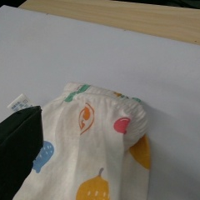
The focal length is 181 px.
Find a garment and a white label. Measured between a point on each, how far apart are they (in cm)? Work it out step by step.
Garment: pixel (106, 125), depth ≈ 12.6 cm
White label: pixel (20, 102), depth ≈ 18.6 cm
Difference across the image ≈ 9.0 cm
Depth difference = 18.6 − 12.6 = 6.0 cm
Distance = √(difference across the image² + depth difference²) = √(9.0² + 6.0²) = 10.8 cm
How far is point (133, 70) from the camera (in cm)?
21.3
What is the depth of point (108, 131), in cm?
12.3
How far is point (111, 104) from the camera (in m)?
0.135
